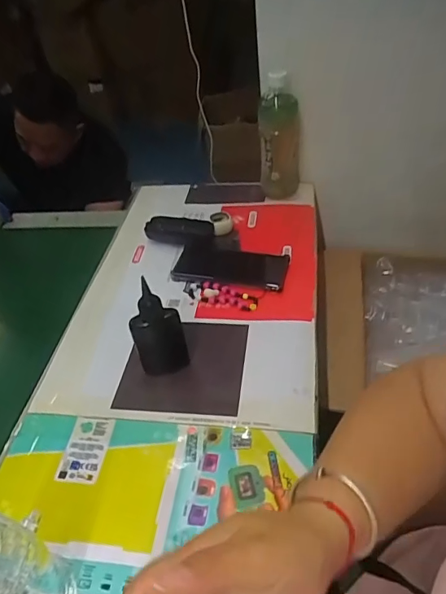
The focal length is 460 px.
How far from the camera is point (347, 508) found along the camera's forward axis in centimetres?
30.5

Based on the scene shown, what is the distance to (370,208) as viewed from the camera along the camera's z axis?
0.78 m

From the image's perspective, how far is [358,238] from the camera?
835 mm

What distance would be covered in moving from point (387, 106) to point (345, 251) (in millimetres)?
252

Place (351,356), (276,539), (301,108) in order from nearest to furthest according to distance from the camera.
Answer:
(276,539), (301,108), (351,356)

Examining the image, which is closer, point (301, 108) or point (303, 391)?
point (303, 391)

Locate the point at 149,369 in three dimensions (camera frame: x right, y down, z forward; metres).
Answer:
(-0.087, 0.085, 0.547)

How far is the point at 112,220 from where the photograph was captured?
0.95m

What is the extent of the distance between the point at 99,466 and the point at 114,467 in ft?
0.05

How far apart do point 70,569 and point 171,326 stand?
9.69 inches

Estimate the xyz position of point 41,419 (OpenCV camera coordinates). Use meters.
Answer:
(-0.207, 0.140, 0.529)

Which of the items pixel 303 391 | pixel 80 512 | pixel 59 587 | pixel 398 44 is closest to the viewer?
pixel 59 587

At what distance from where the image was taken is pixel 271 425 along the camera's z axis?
1.628 ft

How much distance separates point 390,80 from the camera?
67.8 centimetres

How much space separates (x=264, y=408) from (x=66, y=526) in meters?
0.23

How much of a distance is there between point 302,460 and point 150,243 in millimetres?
427

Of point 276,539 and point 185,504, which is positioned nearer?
point 276,539

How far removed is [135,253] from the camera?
0.73m

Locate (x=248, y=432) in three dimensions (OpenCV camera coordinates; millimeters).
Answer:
(27, 145, 494)

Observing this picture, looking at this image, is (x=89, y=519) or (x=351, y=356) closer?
(x=89, y=519)

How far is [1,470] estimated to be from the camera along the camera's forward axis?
1.584 ft

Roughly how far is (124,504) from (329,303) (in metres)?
0.47

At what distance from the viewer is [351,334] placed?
794 millimetres
